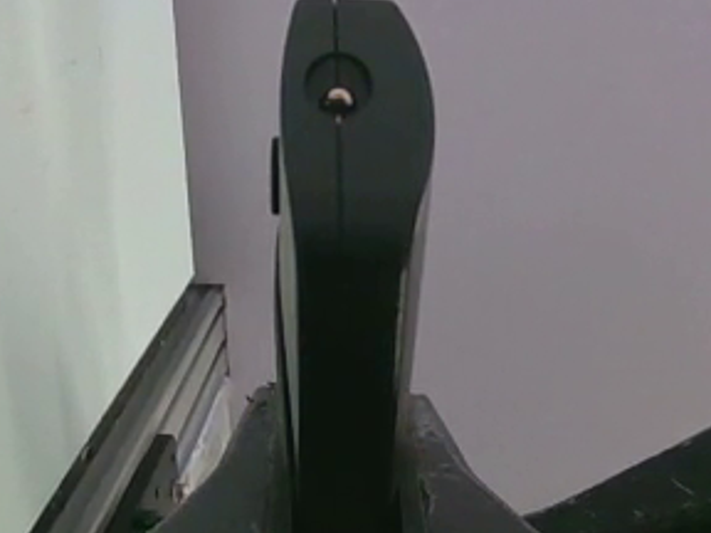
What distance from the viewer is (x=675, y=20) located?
68.6 centimetres

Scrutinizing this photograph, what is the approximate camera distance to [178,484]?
585 mm

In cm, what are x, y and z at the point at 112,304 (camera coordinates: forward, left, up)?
(50.7, 12.7, -2.0)

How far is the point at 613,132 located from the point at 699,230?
0.347 feet

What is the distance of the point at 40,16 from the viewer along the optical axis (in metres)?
0.408

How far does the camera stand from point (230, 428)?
0.823m

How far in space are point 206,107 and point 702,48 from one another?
36.8 centimetres

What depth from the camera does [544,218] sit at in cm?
74.6

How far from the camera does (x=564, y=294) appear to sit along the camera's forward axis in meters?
0.768

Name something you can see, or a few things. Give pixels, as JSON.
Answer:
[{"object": "remote control", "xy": [351, 230]}]

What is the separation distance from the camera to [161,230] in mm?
604

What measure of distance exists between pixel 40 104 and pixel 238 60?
1.065ft

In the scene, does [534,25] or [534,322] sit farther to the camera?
[534,322]

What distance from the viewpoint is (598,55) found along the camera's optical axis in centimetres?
69.9

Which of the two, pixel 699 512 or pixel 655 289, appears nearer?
pixel 699 512

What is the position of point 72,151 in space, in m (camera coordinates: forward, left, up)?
(0.446, 0.131, 0.053)

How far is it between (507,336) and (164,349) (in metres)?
0.284

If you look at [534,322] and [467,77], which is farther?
[534,322]
